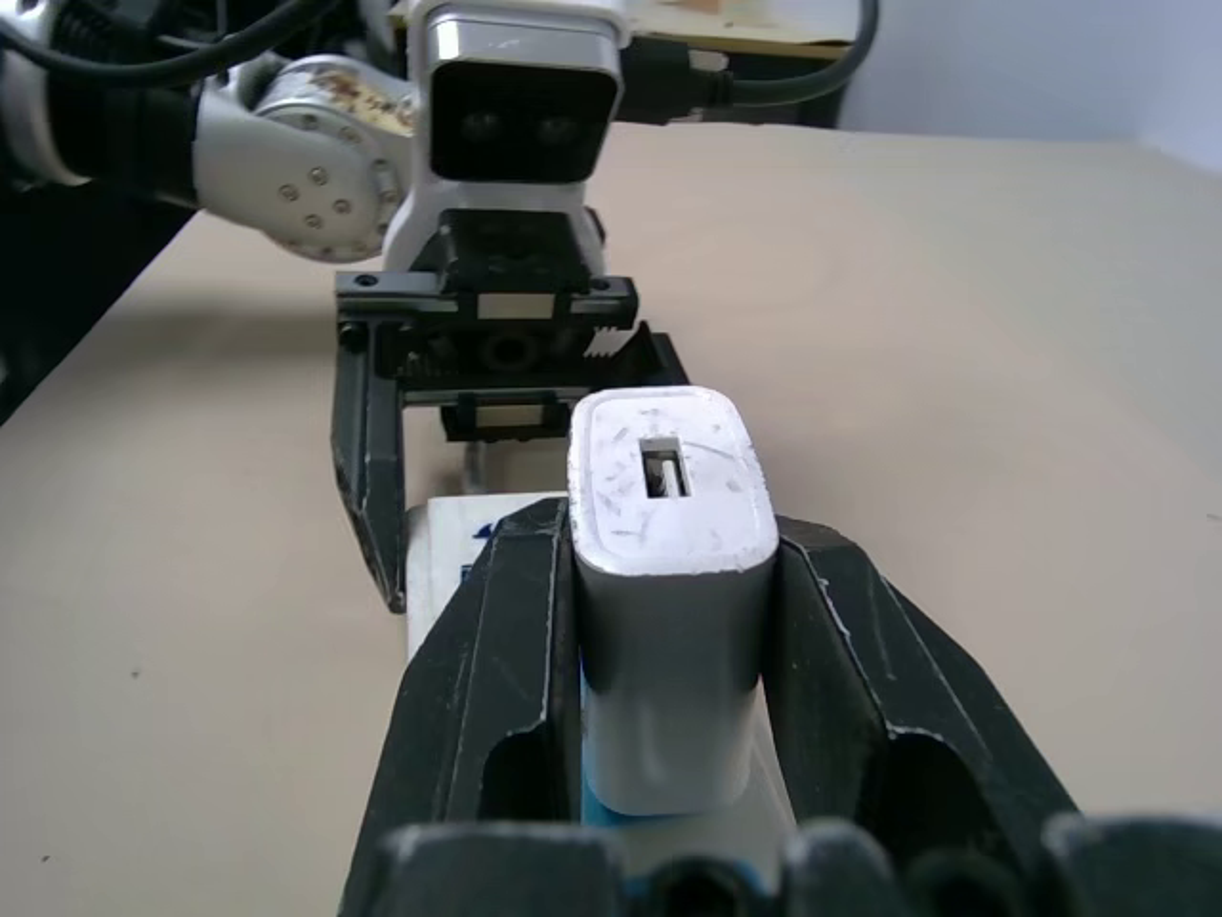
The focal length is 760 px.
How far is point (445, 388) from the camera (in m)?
0.197
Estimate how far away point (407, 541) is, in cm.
15.0
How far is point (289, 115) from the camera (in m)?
0.238
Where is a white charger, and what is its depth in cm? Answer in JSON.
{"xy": [673, 524], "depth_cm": 8.0}
